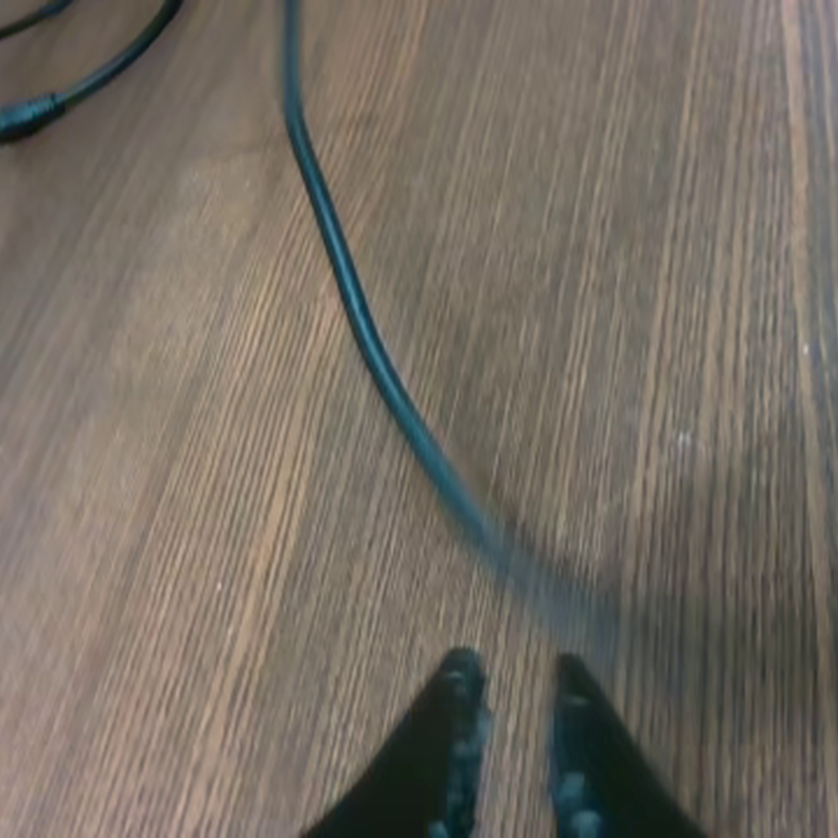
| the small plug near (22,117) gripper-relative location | Left 0.243 metres, up 0.045 metres, forward 0.319 metres. |
